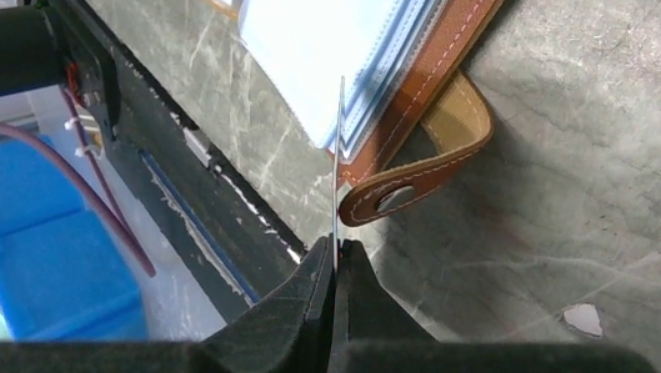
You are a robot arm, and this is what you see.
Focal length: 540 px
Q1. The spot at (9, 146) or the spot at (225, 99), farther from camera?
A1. spot at (9, 146)

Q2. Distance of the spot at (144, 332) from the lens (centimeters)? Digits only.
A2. 59.0

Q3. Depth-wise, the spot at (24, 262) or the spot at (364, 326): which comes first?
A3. spot at (364, 326)

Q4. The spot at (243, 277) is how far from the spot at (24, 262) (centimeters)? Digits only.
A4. 36.0

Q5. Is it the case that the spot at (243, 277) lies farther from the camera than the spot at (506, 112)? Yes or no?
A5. Yes.

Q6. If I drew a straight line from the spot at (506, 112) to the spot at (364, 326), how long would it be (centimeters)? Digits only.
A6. 6.8

